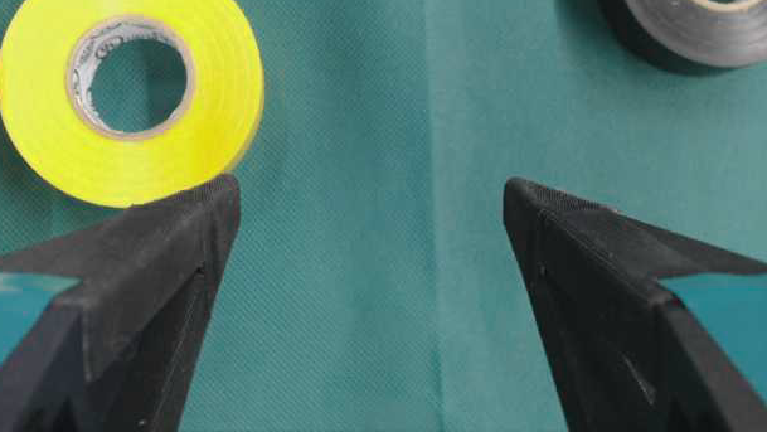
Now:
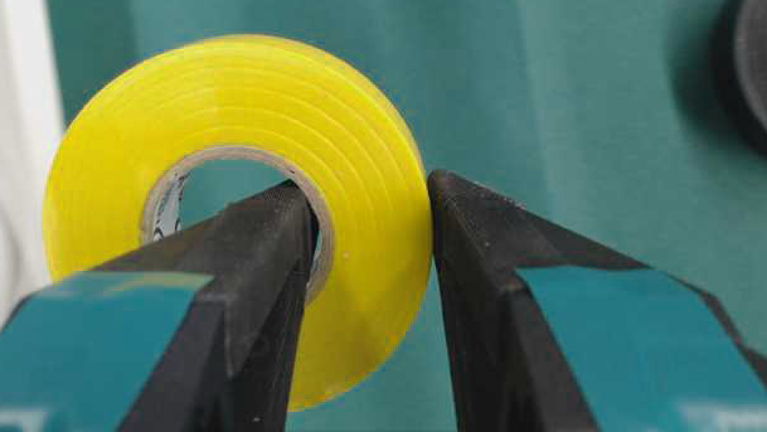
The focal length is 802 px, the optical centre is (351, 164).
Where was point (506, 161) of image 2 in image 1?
[392, 27]
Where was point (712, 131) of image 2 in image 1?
[586, 22]
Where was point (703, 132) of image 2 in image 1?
[578, 23]
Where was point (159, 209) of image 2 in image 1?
moved
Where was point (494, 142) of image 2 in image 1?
[382, 7]
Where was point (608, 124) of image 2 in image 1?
[492, 3]
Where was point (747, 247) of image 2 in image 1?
[608, 133]
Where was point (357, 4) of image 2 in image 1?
out of view
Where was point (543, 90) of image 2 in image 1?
out of view
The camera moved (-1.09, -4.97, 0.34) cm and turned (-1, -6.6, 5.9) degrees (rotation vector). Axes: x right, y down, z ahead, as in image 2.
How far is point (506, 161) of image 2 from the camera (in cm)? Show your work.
Same point in image 1: (392, 27)
Lens distortion: small
Corrected for the turn = (392, 27) rotated by (1, 6.6, -5.9) degrees = (470, 3)
Disparity in y = 3 − 161 = -158 px
Pixels from centre = 3 − 164 = -161 px
Depth = (focal length × move down − pixels from centre × move ahead) ÷ disparity = (802 × (-4.97) − (-161) × 0.34) ÷ (-158) = (-3985.94 − (-54.74)) ÷ (-158) = -3931.2 ÷ (-158) = 24.9 cm
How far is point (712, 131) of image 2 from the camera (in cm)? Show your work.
Same point in image 1: (586, 22)
Lens distortion: small
Corrected for the turn = (586, 22) rotated by (1, 6.6, -5.9) degrees = (674, -28)
Disparity in y = -28 − 131 = -159 px
Pixels from centre = -28 − 164 = -192 px
Depth = (focal length × move down − pixels from centre × move ahead) ÷ disparity = (802 × (-4.97) − (-192) × 0.34) ÷ (-159) = (-3985.94 − (-65.28)) ÷ (-159) = -3920.66 ÷ (-159) = 24.7 cm
